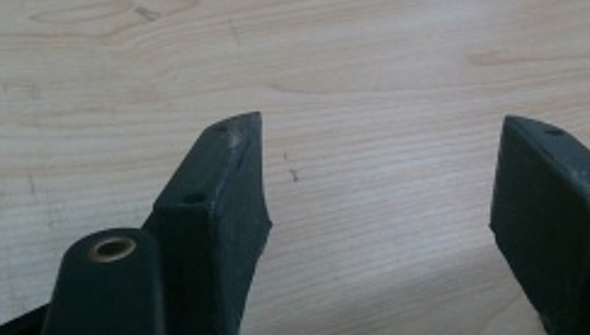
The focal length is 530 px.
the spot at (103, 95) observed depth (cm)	18.3
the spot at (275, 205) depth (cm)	17.1
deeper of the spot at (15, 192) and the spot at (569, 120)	spot at (569, 120)
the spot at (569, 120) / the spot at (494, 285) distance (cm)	9.0
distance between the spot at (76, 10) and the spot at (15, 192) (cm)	7.9
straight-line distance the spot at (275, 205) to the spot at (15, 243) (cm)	7.4
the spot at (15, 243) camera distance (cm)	15.2
